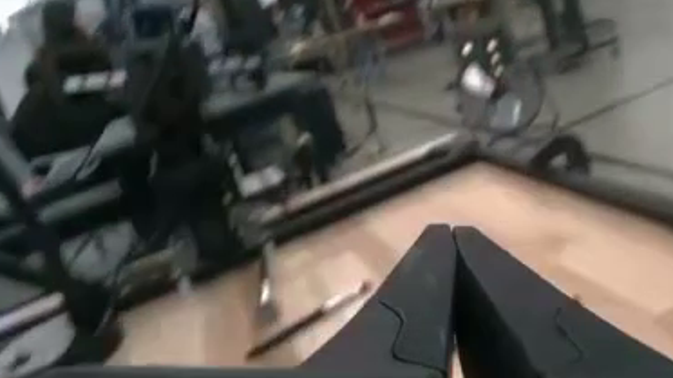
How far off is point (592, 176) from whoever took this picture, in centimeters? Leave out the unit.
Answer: 61
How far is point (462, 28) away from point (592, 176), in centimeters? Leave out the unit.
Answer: 444
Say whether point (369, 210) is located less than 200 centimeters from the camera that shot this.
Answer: yes
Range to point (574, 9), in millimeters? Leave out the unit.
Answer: 4684
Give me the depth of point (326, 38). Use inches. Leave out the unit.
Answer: 188
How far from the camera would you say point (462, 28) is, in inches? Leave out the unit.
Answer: 188
